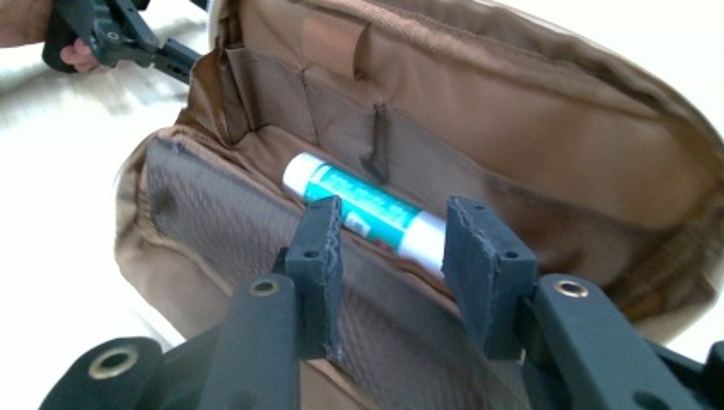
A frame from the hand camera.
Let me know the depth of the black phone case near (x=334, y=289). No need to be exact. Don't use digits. can't see any black phone case
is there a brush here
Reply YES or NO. NO
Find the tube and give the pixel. (x=367, y=209)
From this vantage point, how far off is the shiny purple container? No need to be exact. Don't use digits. not visible
